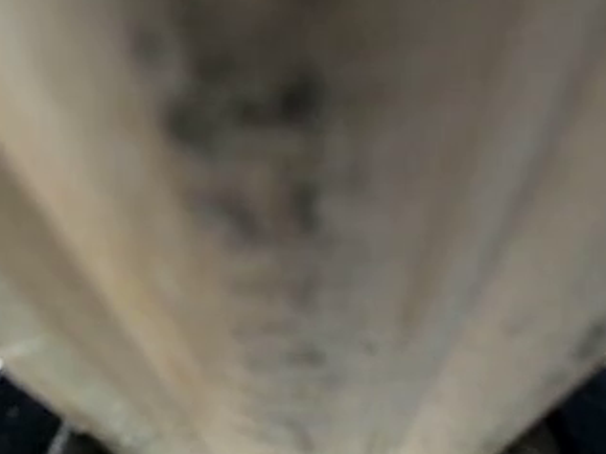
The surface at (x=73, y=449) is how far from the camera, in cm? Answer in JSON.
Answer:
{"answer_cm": 6.2}
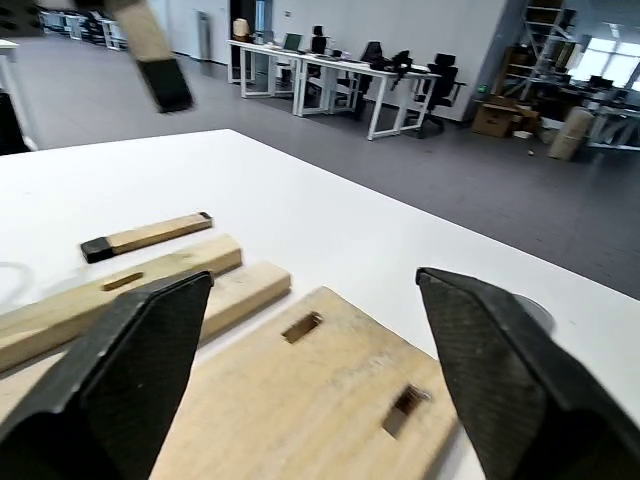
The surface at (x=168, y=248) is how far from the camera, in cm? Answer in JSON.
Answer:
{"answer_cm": 33.2}
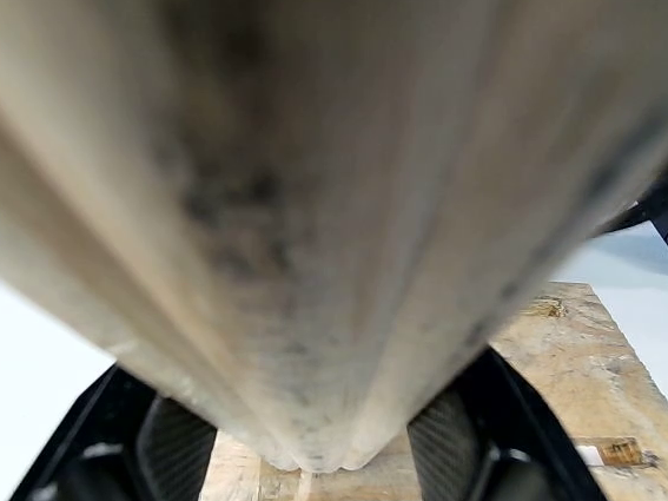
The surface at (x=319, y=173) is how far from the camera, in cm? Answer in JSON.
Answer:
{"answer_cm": 3.5}
